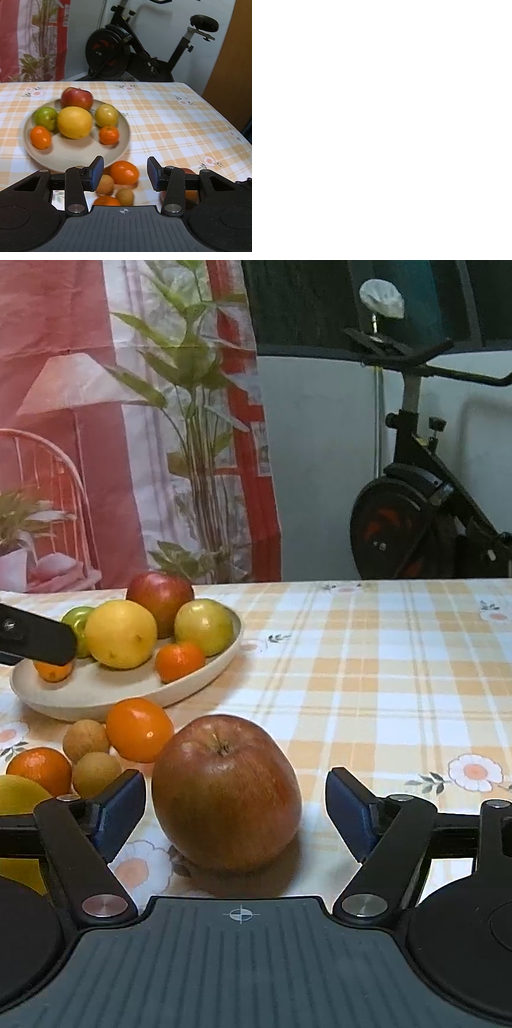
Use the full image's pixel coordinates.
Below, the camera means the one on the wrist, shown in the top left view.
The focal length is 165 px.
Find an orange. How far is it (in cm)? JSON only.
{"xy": [124, 172], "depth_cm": 22.6}
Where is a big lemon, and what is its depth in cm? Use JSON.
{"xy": [74, 122], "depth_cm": 25.9}
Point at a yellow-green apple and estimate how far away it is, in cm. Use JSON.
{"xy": [106, 115], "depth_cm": 30.5}
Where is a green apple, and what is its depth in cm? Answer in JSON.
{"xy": [45, 118], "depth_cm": 26.4}
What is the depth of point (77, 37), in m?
1.370
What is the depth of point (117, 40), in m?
1.198
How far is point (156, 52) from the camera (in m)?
1.382
